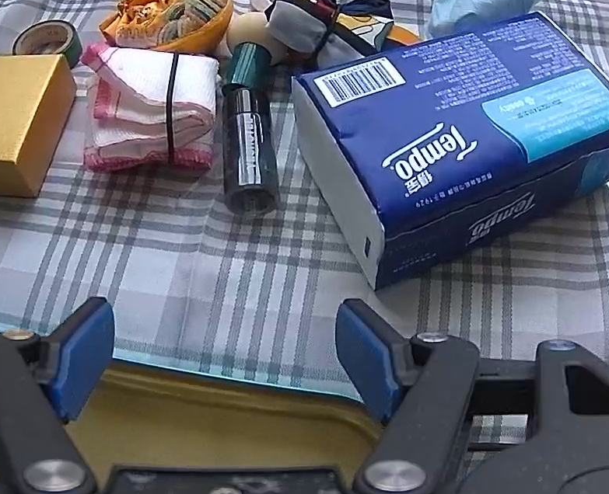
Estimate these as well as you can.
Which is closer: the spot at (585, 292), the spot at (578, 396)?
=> the spot at (578, 396)
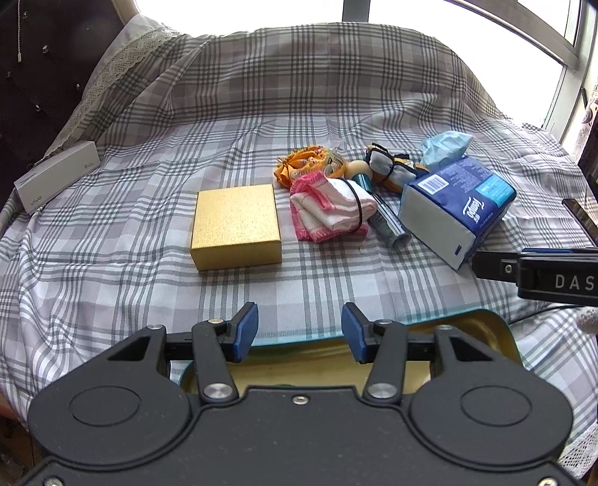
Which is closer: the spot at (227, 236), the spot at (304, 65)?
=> the spot at (227, 236)
